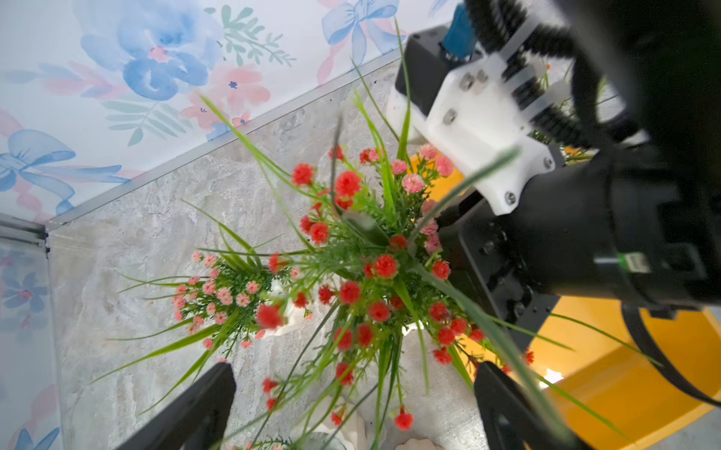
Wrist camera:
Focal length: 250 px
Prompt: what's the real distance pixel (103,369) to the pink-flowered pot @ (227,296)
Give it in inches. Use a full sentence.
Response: The distance from pixel (103,369) to the pink-flowered pot @ (227,296) is 13.3 inches.

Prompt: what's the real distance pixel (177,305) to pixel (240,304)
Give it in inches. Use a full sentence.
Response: The distance from pixel (177,305) to pixel (240,304) is 2.5 inches.

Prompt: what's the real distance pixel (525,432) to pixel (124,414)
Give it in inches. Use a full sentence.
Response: The distance from pixel (525,432) to pixel (124,414) is 19.7 inches.

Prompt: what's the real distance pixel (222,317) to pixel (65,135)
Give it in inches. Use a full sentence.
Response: The distance from pixel (222,317) to pixel (65,135) is 15.5 inches.

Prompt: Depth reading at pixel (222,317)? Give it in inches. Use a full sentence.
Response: The distance from the camera to pixel (222,317) is 8.7 inches.

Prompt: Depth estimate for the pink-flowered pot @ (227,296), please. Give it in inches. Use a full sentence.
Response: Measured from the camera, the pink-flowered pot @ (227,296) is 8.2 inches away.

